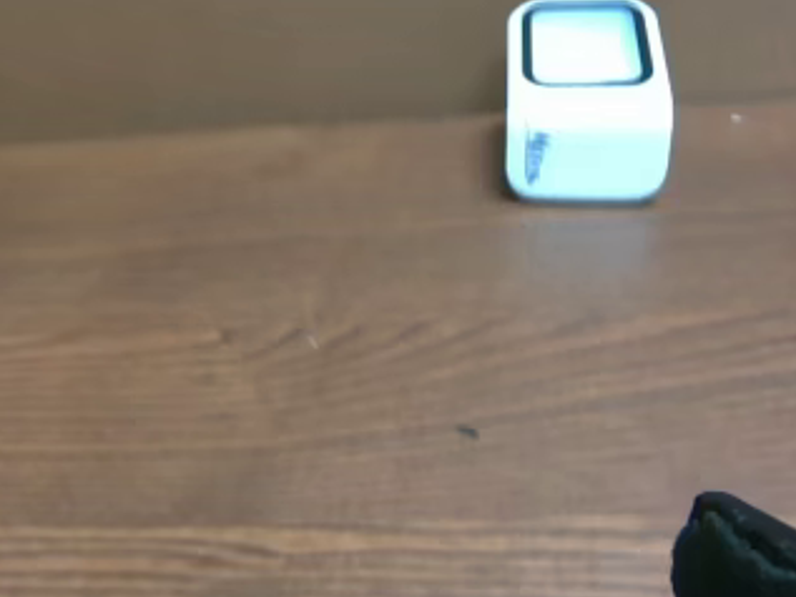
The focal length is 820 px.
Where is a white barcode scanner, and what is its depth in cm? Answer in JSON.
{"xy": [588, 73], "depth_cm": 47.4}
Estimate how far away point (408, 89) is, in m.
0.620
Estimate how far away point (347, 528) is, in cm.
29.9
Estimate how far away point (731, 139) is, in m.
0.533
